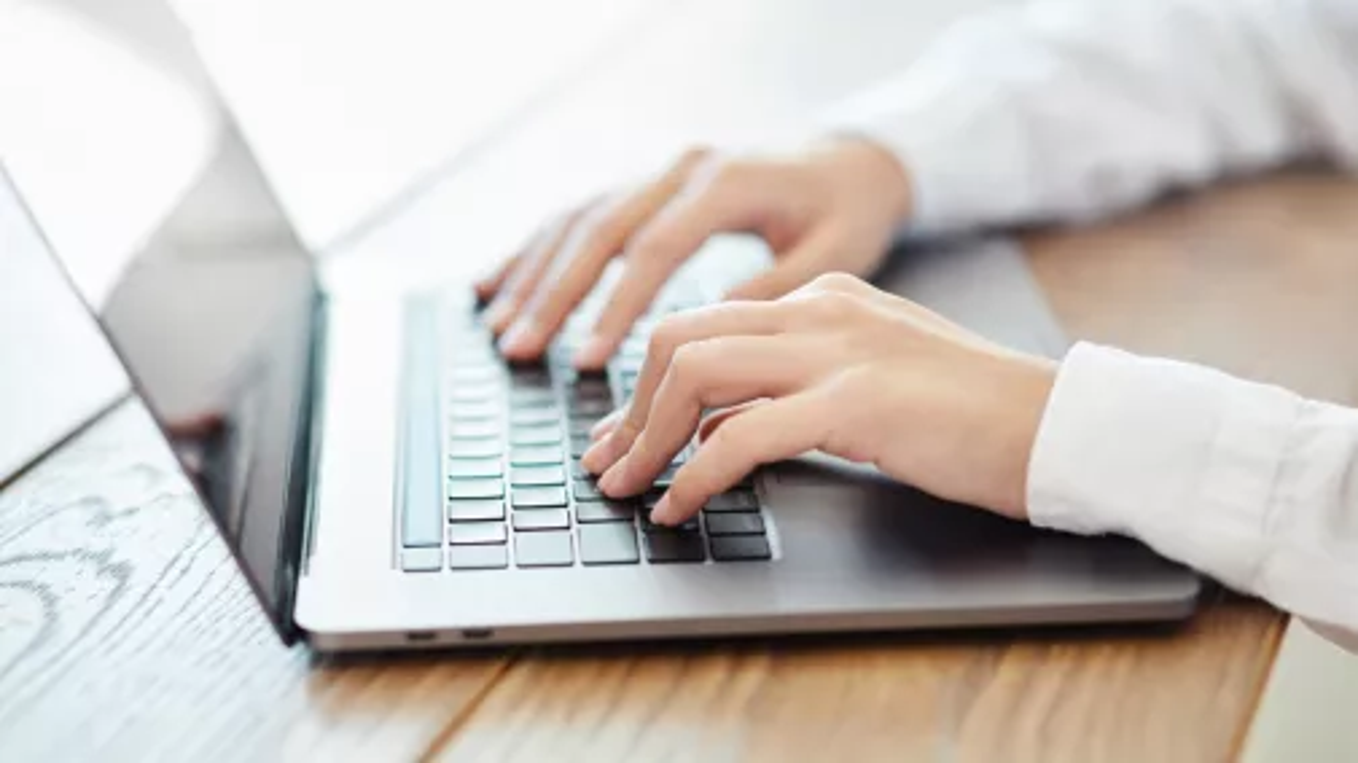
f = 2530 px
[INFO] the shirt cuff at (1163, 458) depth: 79.8 cm.
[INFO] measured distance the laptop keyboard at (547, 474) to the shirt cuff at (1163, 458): 19.9 cm.
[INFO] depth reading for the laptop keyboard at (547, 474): 83.0 cm.
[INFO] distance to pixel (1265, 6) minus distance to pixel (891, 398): 28.9 cm.
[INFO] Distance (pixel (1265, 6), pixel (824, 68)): 21.2 cm.
